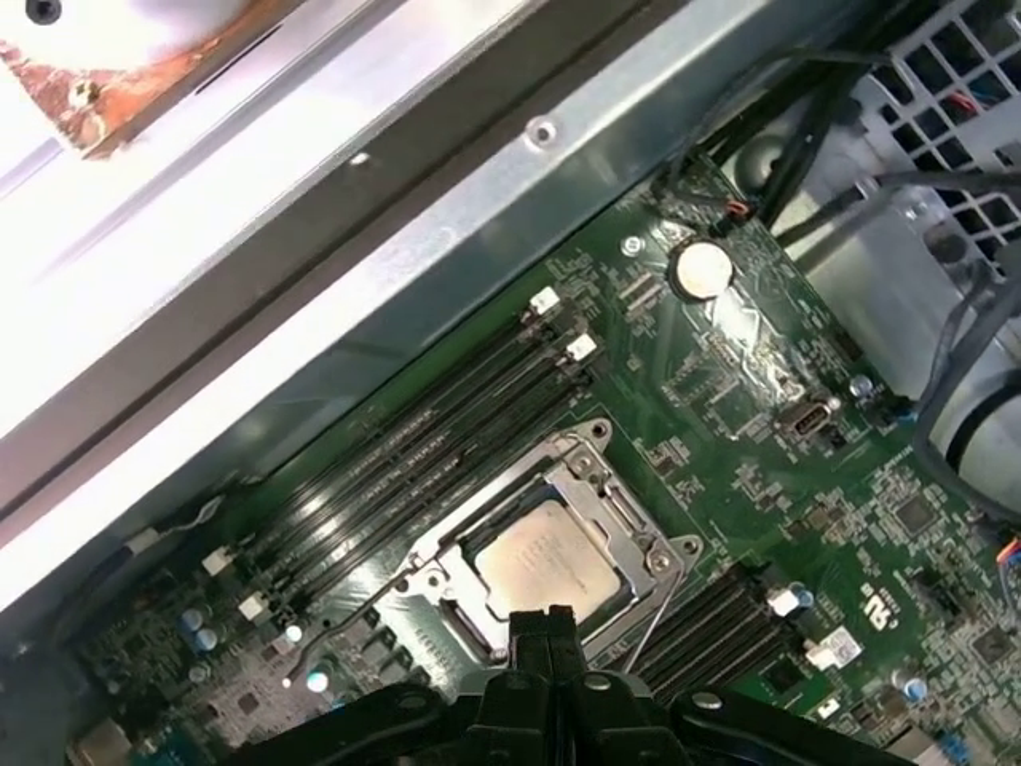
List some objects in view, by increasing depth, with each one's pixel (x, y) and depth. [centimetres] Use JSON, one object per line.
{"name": "black cable", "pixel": [1007, 297], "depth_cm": 17.2}
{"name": "black cable", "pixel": [75, 605], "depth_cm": 18.6}
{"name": "black cable", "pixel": [744, 80], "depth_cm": 19.6}
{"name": "black cable", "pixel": [977, 182], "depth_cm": 21.9}
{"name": "silver CPU processor", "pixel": [559, 525], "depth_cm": 22.9}
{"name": "green motherboard", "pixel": [827, 578], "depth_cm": 23.8}
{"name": "black cable", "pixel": [1010, 390], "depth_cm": 24.1}
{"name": "black cable", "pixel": [788, 174], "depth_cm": 24.3}
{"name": "black cable", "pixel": [981, 280], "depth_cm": 24.6}
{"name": "black cable", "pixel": [803, 80], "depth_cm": 24.8}

